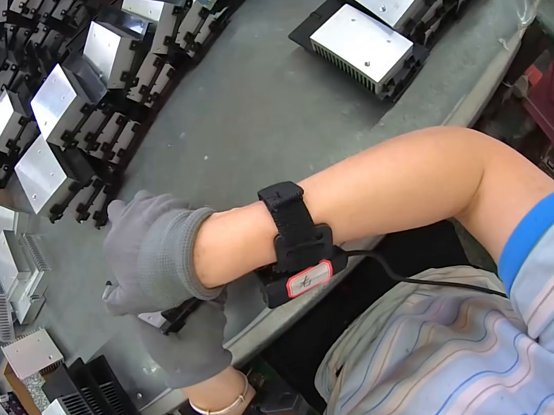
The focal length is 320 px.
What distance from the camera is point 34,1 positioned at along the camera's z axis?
34.9cm

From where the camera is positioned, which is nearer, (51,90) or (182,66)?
(51,90)

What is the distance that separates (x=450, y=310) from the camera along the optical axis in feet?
0.876

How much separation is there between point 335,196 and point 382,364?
226 millimetres

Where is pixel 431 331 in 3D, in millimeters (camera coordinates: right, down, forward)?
(142, 112, 244)

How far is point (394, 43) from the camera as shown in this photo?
0.850 ft

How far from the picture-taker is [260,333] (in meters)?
0.333

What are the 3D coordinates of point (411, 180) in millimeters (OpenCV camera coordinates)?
(84, -16, 184)

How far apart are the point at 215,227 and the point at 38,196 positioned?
24.9cm

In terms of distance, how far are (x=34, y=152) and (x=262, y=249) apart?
0.317 meters

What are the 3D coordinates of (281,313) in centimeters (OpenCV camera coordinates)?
(0.7, 11.5, 32.8)

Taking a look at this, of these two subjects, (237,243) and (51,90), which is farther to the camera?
(51,90)

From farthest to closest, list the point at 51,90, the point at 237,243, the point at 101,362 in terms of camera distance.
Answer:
the point at 101,362, the point at 51,90, the point at 237,243

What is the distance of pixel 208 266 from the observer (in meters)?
0.184

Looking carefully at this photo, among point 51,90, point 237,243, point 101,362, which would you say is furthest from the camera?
point 101,362

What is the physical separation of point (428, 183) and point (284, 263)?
104 mm

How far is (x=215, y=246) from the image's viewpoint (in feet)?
0.599

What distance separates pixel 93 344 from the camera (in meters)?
0.365

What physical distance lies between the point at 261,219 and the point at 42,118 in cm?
27.8

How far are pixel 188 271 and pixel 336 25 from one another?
0.268 m

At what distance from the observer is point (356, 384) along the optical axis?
322 millimetres

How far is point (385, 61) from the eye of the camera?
260 mm
